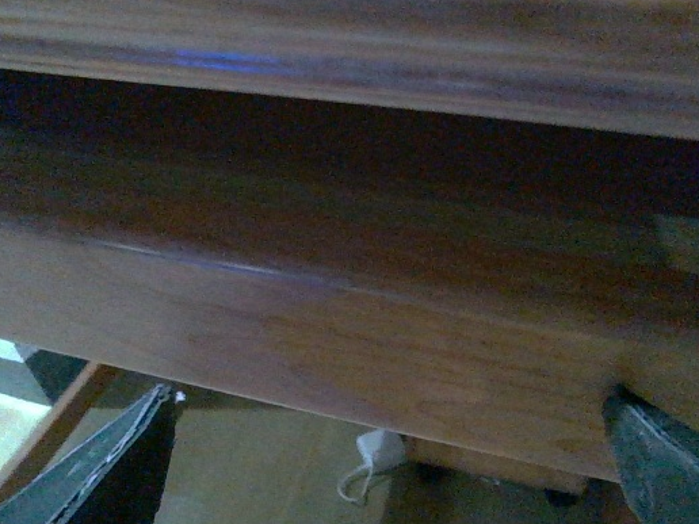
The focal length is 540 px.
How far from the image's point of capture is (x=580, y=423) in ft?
0.354

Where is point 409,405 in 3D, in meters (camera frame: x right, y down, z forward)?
(0.013, 0.032, 0.118)

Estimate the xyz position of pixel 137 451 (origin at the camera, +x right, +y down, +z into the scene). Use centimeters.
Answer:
(-3.3, 3.0, 8.3)

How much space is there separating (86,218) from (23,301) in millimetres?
36

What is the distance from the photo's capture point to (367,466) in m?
0.821

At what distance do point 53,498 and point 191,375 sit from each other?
0.066 meters

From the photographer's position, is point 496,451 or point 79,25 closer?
point 79,25

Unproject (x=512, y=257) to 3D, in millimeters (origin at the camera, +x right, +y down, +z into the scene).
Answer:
(31, -1, 102)

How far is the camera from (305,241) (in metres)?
0.107

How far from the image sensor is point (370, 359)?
0.368 feet

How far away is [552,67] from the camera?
6.5 cm

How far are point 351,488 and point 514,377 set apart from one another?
772 millimetres

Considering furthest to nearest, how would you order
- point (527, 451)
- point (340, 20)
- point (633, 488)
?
point (527, 451)
point (633, 488)
point (340, 20)

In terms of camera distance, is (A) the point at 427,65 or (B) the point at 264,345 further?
(B) the point at 264,345

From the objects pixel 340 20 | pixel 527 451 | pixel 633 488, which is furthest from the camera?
pixel 527 451

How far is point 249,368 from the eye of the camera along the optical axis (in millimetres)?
126

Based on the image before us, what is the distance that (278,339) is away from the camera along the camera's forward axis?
0.116 m

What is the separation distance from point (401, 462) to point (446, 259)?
77.8cm

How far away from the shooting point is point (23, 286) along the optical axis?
13.0 cm

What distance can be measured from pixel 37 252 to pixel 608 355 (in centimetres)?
12.1

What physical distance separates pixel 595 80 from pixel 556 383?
2.36 inches

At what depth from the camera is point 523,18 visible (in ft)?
0.204

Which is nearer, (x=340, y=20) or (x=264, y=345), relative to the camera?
(x=340, y=20)
